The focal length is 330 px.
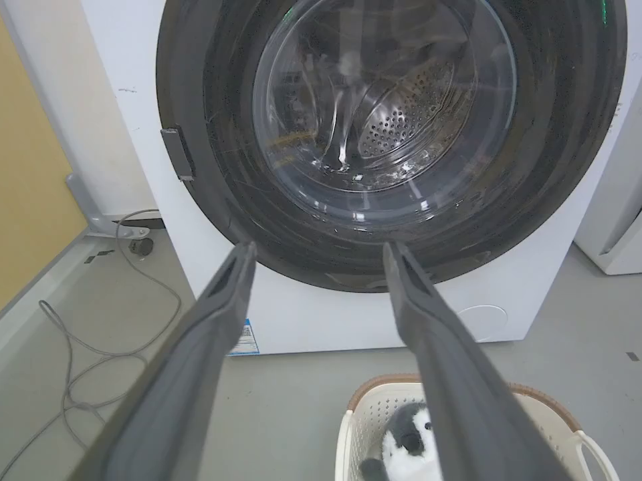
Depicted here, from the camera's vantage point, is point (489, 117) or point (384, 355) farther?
point (384, 355)

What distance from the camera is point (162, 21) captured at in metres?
0.299

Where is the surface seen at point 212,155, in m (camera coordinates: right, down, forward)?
(-0.126, -0.099, 0.378)

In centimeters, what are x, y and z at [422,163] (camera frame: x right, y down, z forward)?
(14.1, -10.9, 45.4)

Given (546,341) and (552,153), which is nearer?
(552,153)

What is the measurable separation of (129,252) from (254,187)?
2.720 ft

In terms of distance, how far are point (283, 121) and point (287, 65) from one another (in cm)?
6.7

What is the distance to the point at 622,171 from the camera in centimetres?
68.6

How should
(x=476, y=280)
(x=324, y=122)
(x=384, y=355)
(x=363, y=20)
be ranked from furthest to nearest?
(x=384, y=355) → (x=476, y=280) → (x=324, y=122) → (x=363, y=20)

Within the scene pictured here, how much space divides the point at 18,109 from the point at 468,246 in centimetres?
107.7

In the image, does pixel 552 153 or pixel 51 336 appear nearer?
pixel 552 153

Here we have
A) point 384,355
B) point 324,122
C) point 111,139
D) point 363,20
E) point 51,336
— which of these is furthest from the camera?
point 111,139

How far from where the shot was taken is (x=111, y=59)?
34.0cm

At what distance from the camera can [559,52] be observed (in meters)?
0.308

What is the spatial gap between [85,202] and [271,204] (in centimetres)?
88.1

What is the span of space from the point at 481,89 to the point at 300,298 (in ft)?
1.326

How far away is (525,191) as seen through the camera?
0.398 metres

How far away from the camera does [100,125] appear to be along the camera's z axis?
91.1 centimetres

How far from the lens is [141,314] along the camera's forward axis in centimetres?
82.9

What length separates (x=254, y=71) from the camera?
0.354 m

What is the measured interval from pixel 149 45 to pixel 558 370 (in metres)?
0.829

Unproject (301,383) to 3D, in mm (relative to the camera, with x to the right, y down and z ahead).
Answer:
(-39, 276, 635)

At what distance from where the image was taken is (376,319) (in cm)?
59.2
